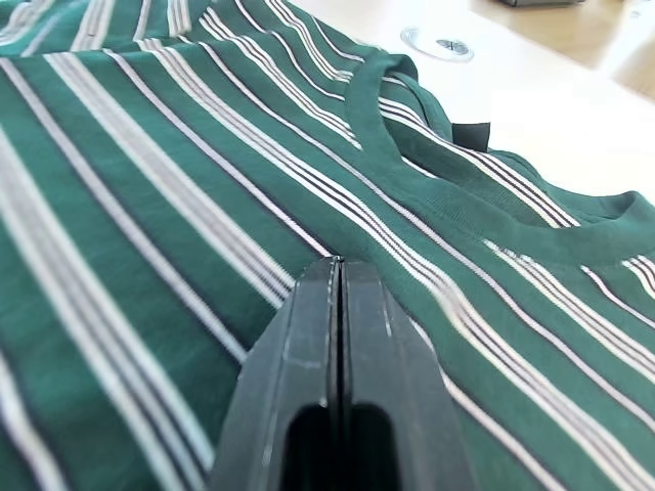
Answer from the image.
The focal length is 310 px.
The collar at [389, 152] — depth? Around 14.9 centimeters
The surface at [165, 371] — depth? Around 9.0 centimeters
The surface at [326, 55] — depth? Around 19.5 centimeters
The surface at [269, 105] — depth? Around 15.5 centimeters
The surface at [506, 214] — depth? Around 13.5 centimeters
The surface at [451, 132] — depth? Around 16.6 centimeters
